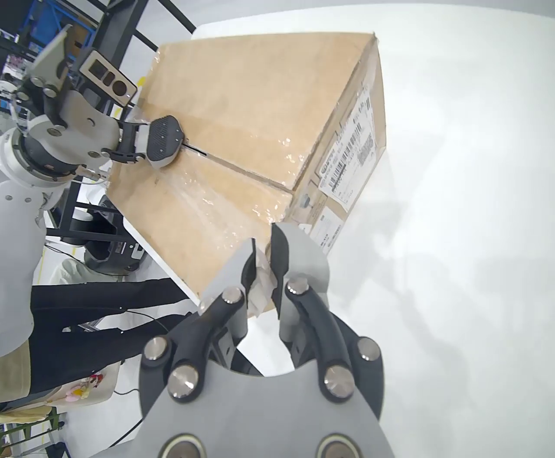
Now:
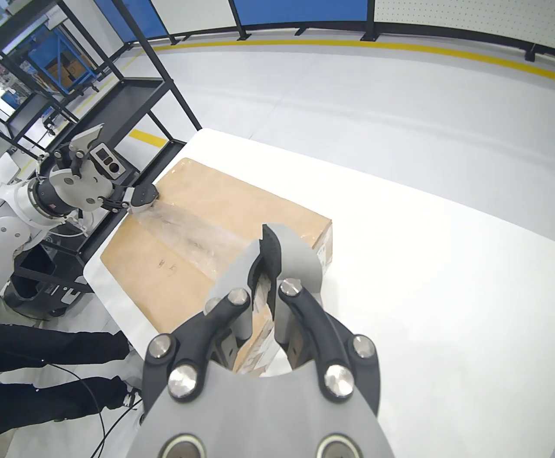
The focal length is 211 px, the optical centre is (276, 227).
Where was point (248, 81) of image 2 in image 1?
out of view
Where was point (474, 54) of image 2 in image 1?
out of view
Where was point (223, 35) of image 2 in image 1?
out of view
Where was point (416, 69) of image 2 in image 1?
out of view
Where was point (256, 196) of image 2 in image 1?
[248, 56]
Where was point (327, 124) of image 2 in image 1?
out of view
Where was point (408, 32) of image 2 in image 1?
out of view
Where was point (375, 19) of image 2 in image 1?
out of view
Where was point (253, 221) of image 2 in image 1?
[248, 93]
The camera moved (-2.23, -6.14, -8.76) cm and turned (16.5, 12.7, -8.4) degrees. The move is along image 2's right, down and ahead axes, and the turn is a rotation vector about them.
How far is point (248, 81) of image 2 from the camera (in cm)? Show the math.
Match in image 1: out of view, so can't triangulate
Depth: about 178.8 cm
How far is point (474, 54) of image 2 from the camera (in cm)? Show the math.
Match in image 1: out of view, so can't triangulate
Depth: about 133.3 cm
